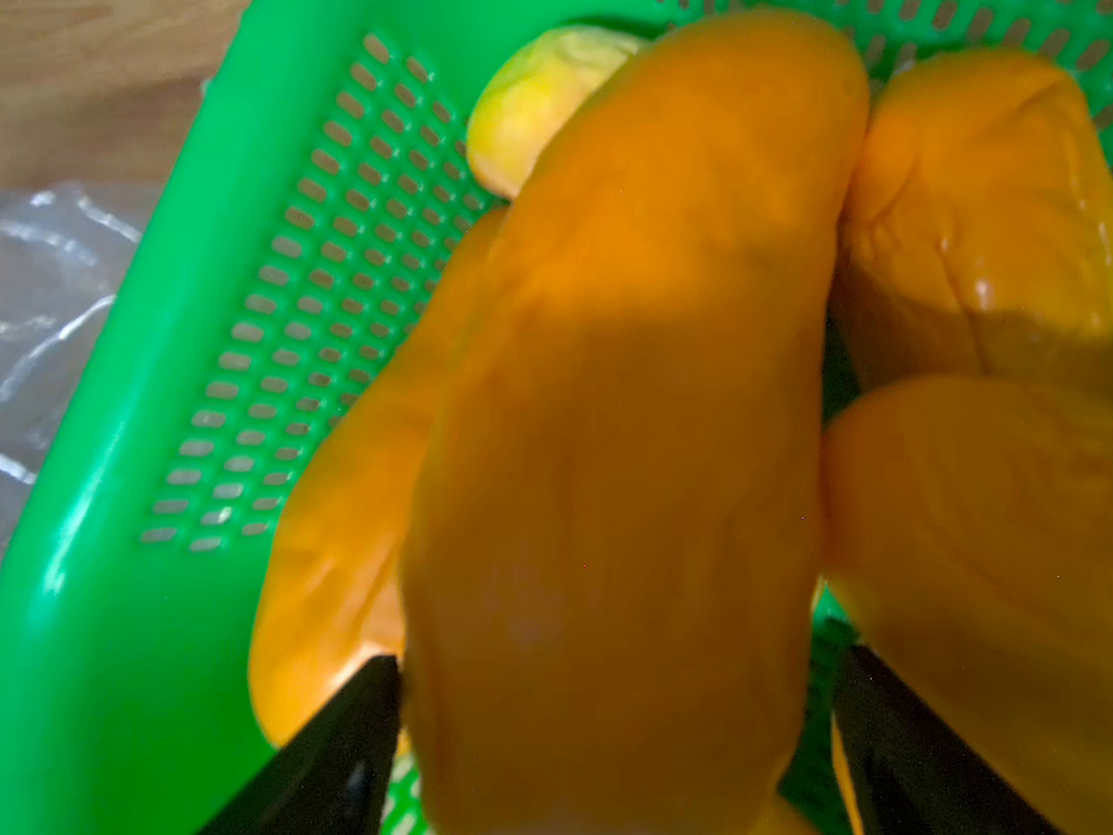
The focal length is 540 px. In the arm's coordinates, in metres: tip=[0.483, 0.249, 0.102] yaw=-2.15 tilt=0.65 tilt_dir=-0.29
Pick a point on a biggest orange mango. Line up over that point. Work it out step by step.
Biggest orange mango: at (613, 546)
Going straight down, the gripper lands at: (607, 680)
Gap right in the picture ≈ 0.005 m
Gap up in the picture ≈ 0.024 m
Picture right, in the arm's axes = (cos(yaw), sin(yaw)) = (cos(-2.15), sin(-2.15)) = (-0.547, -0.837)
Picture up, in the arm's axes = (-sin(yaw), cos(yaw)) = (0.837, -0.547)
Move = gap right × picture right + gap up × picture up = 0.005 × (-0.547, -0.837) + 0.024 × (0.837, -0.547) = (0.017, -0.017) m
Goal = tip + move = (0.483, 0.249) + (0.017, -0.017) = (0.500, 0.232) m
Distance to move = √(0.017² + (-0.017)²) = 0.024 m
Lined up before the move (within 0.02 m)? 0.024 ≥ 0.02, so no
